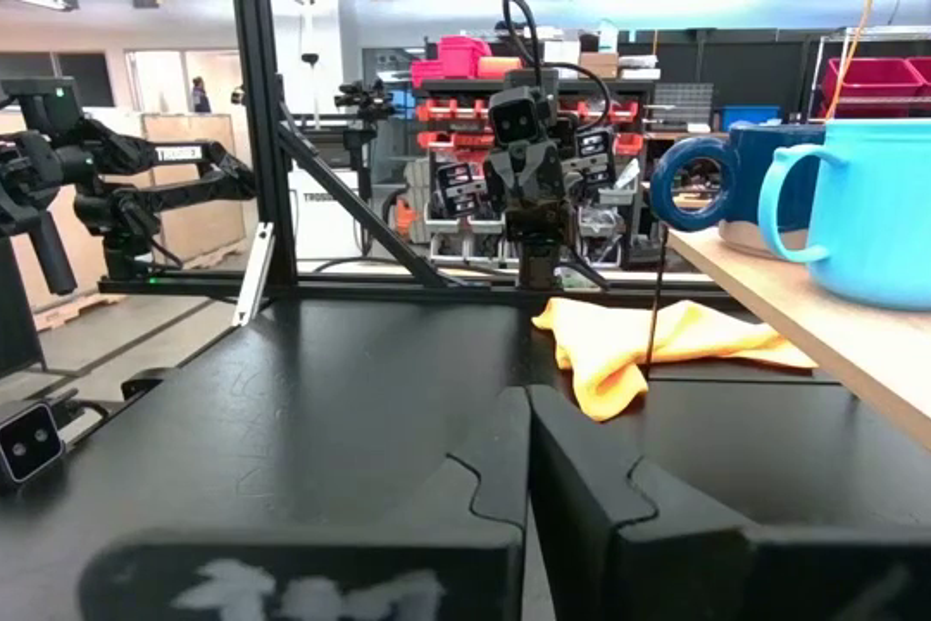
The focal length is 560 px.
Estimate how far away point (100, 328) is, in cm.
295.6
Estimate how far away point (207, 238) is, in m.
3.506
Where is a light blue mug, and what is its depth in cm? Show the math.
Location: (906, 206)
Endpoints: (888, 119), (888, 306)
Apparent size = 306 − 119 = 187 px
True size ≈ 9.3 cm
Distance = focal length × true size ÷ apparent size = 560 × 9.3 ÷ 187 = 27.9 cm
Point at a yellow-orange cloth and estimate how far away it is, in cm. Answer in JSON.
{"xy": [599, 333], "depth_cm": 58.1}
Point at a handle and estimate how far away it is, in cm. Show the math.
Location: (692, 149)
Endpoints: (682, 230), (703, 136)
Apparent size = √((703 − 682)² + (230 − 136)²) = 96 px
True size ≈ 6.7 cm
Distance = focal length × true size ÷ apparent size = 560 × 6.7 ÷ 96 = 39.1 cm
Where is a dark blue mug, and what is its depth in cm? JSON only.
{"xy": [745, 154], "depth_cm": 38.4}
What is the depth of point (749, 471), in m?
0.401
